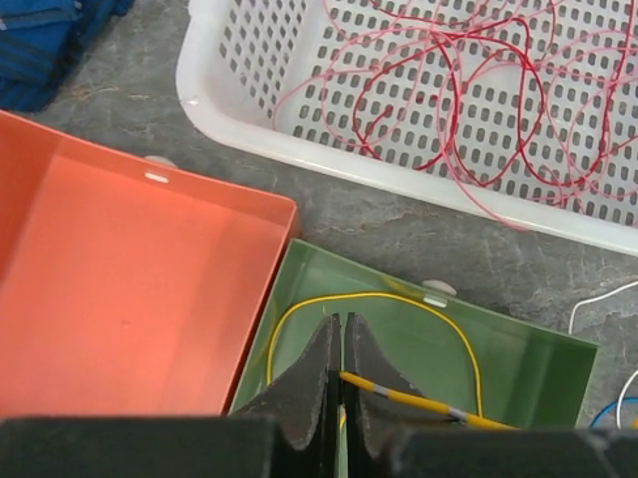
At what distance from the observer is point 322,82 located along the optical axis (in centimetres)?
36.7

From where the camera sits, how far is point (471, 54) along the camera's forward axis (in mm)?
367

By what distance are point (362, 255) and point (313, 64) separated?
14.0 cm

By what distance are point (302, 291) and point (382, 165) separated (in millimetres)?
121

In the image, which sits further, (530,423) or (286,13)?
(286,13)

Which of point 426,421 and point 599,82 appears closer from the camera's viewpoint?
point 426,421

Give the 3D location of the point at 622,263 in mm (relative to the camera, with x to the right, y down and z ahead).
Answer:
(210, 16, 339)

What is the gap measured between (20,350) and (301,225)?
20.1 centimetres

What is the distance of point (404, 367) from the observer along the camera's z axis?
1.077 ft

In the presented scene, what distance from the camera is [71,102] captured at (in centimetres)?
37.6

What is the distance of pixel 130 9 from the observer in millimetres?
388

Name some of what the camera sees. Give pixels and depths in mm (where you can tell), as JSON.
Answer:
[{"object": "yellow cable", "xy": [415, 402]}, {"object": "green tray", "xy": [528, 366], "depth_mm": 324}, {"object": "basket", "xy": [205, 80], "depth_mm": 266}]

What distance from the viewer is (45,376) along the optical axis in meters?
0.336

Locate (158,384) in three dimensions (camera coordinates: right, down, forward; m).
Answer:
(-0.103, 0.095, 0.333)

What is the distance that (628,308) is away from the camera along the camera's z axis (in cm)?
33.2

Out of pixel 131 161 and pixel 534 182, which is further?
pixel 534 182

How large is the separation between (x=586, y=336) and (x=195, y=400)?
0.262 meters

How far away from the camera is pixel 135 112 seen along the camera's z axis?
1.223ft
